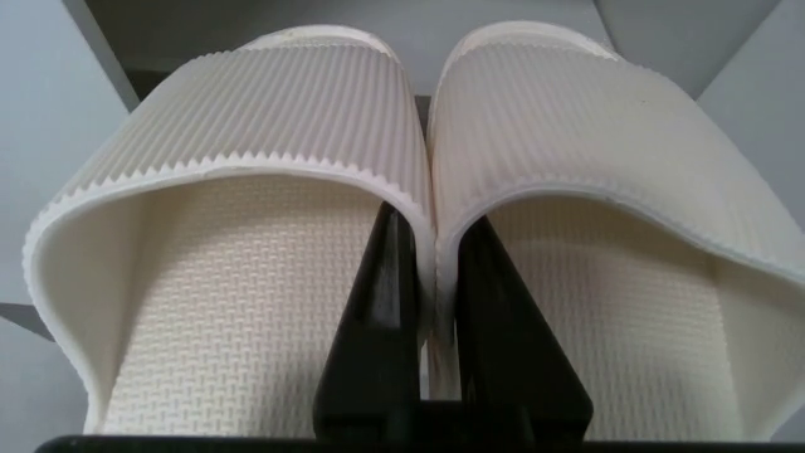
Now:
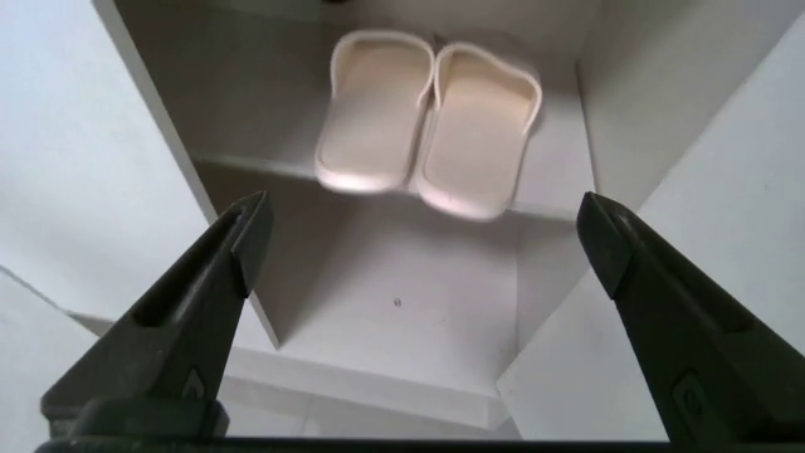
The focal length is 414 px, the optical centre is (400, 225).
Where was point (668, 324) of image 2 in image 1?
on the gripper
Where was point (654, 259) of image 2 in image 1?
on the gripper
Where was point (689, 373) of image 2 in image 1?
on the gripper
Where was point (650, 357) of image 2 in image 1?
on the gripper
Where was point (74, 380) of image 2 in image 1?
on the gripper
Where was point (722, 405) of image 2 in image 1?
on the gripper
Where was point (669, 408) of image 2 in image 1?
on the gripper
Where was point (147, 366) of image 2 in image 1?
on the gripper
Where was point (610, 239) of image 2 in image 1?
on the gripper
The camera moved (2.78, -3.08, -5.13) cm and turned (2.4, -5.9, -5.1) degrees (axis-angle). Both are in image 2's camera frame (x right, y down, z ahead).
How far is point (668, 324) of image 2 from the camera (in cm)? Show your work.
Same point in image 1: it moves with the camera, so can't triangulate
Depth by eye ≈ 8.6 cm
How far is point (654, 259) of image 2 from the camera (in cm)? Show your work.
Same point in image 1: it moves with the camera, so can't triangulate
Depth by eye ≈ 9.2 cm
